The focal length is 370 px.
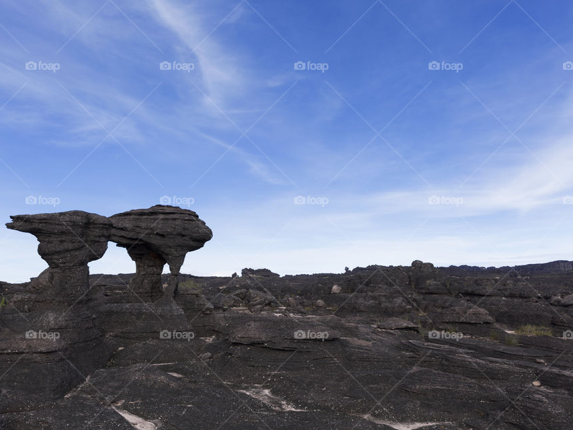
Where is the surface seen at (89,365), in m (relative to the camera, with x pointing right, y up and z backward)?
(-8.43, -6.45, -15.98)

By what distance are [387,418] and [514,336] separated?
1405 cm

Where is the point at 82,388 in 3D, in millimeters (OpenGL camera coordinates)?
(-7422, -6310, -13573)

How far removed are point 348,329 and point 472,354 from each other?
706 centimetres

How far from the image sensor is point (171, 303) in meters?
22.7

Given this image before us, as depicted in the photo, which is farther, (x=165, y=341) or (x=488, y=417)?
(x=165, y=341)

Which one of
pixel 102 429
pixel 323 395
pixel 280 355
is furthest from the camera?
pixel 280 355

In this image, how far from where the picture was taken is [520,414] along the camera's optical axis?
11.1 m

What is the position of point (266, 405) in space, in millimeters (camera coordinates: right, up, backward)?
(-661, -6339, -12187)

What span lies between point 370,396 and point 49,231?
53.6 ft

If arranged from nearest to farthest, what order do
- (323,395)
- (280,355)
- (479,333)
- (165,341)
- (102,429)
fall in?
(102,429), (323,395), (280,355), (165,341), (479,333)

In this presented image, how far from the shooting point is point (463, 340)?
66.3 ft

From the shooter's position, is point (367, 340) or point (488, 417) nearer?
point (488, 417)

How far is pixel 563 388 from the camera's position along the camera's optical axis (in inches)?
521

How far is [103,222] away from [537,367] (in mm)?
21759

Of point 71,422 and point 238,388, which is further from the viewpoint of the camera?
point 238,388

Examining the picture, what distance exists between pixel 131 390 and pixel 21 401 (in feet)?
10.3

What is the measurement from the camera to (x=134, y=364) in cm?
1674

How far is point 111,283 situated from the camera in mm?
43339

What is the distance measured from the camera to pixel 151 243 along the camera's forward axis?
75.3ft

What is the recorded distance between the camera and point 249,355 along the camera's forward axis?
54.8 feet

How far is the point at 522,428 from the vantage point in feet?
34.2

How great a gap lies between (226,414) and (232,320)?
1365 cm
